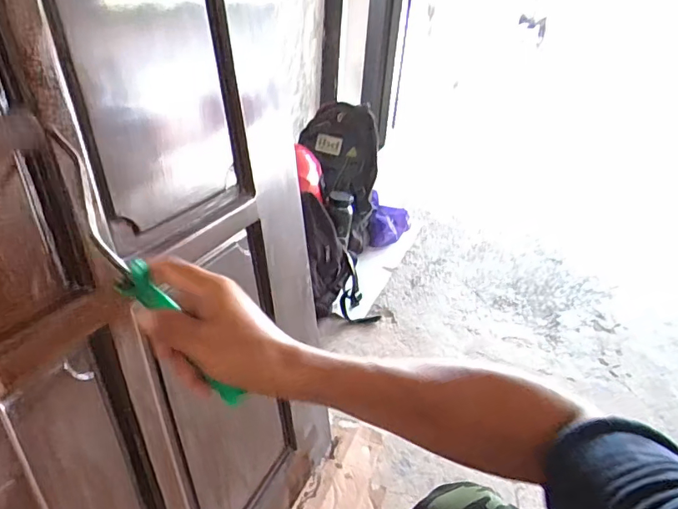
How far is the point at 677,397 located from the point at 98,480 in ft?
4.467

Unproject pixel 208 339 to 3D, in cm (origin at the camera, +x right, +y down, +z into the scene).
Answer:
(-9.5, 6.2, 36.2)

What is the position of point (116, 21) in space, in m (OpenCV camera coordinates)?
(-0.209, -0.219, 0.466)

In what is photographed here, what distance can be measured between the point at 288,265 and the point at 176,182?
0.266m

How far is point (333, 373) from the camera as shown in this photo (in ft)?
1.209

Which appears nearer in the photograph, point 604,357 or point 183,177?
point 183,177

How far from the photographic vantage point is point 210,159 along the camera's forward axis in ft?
2.014

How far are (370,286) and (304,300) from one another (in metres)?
0.775

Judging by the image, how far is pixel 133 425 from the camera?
51.6cm

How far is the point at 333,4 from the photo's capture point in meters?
1.858

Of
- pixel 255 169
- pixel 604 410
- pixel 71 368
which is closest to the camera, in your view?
pixel 71 368

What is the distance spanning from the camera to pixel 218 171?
63.0 cm

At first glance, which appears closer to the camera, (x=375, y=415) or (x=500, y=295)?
(x=375, y=415)

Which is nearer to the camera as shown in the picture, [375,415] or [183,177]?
[375,415]

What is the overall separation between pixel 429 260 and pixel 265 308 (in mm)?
1120

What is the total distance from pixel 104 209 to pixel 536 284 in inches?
59.15

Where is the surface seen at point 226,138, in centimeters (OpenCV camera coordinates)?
(-14.3, -14.7, 63.2)

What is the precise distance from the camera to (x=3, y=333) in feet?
1.268

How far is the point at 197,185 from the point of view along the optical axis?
0.596m

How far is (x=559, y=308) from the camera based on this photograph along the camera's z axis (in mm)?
1565

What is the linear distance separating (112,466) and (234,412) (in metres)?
0.214

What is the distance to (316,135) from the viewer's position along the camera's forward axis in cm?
176.4

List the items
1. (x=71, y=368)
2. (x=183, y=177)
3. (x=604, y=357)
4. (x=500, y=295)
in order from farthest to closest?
(x=500, y=295) > (x=604, y=357) > (x=183, y=177) > (x=71, y=368)
